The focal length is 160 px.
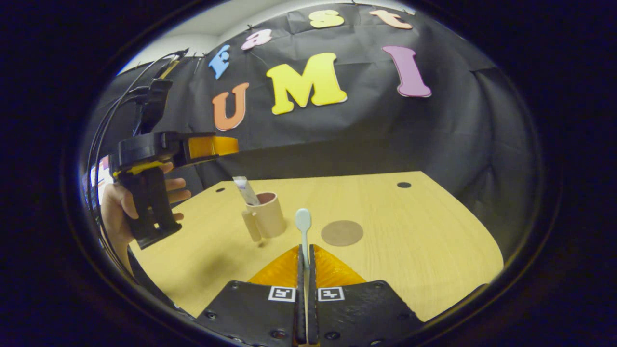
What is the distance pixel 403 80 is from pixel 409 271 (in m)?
0.701

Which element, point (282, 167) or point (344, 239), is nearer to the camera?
point (344, 239)

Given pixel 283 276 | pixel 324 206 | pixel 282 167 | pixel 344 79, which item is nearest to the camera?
pixel 283 276

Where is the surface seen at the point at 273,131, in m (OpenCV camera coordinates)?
(-0.175, -0.252, 0.696)

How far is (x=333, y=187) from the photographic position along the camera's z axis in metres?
0.580

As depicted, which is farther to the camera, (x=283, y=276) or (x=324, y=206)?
(x=324, y=206)

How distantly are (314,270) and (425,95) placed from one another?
2.353 ft

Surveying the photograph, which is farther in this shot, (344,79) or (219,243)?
(344,79)

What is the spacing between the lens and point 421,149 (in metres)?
0.514

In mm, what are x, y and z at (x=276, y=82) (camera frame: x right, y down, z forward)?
(-165, -537, 616)

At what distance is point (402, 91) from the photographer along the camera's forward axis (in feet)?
1.424

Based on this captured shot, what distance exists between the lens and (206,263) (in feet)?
0.762

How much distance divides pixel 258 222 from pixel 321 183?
1.222 ft

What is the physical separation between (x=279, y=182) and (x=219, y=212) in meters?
0.329

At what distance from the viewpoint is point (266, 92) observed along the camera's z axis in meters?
0.653

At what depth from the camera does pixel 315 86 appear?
564 mm

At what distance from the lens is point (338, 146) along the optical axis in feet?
2.057

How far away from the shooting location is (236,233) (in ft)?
1.159

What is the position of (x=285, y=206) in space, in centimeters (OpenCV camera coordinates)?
(-7.9, 10.2, 48.3)

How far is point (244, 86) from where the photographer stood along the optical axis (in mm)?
692

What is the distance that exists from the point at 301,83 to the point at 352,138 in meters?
0.371

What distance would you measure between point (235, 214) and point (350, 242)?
37.6 centimetres

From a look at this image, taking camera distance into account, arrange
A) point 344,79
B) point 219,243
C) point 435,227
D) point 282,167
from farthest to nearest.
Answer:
point 282,167 > point 344,79 > point 219,243 > point 435,227
